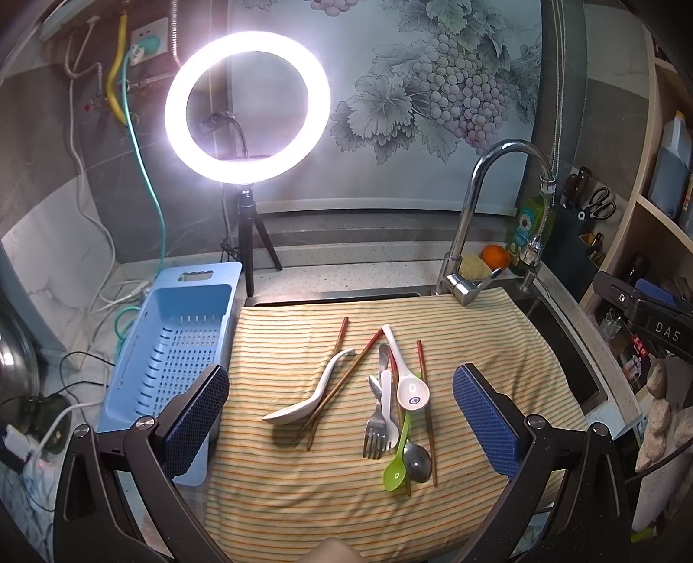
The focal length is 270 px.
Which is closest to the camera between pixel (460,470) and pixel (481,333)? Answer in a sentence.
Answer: Pixel (460,470) is the nearer one.
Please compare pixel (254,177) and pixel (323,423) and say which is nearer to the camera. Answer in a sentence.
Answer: It looks like pixel (323,423) is nearer.
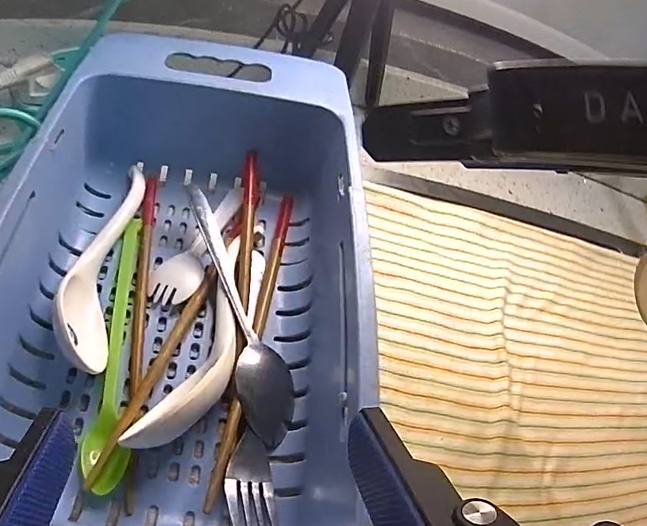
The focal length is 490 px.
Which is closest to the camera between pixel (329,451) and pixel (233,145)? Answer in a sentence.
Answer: Pixel (329,451) is the nearer one.
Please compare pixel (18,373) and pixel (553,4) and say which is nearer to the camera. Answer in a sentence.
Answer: It looks like pixel (18,373) is nearer.
